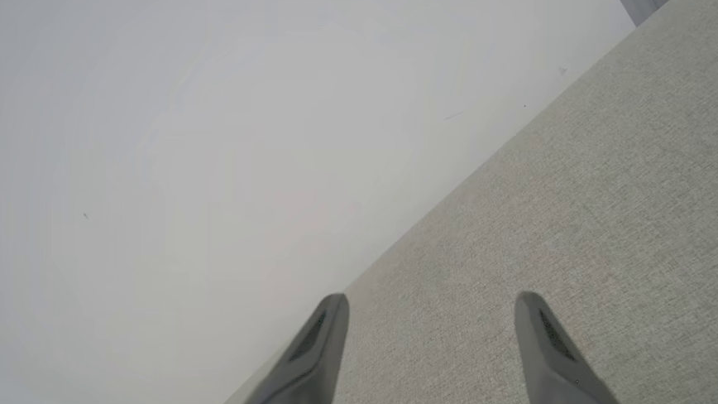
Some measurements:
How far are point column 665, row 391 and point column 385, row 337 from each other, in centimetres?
22.4
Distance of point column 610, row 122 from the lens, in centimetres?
28.8
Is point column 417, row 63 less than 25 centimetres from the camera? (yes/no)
No
